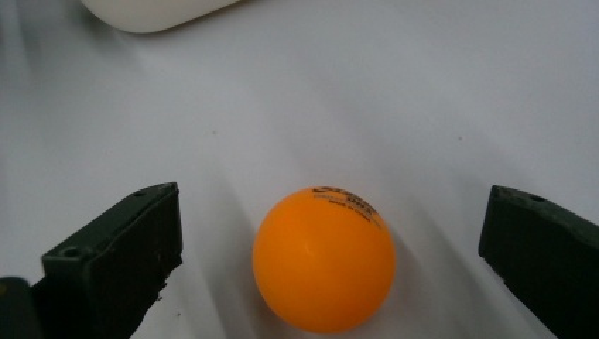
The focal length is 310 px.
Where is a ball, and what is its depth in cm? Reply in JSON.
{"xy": [324, 259], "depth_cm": 7.3}
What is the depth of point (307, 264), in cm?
7.4
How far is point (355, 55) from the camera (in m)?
0.154
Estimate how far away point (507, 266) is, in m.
0.079
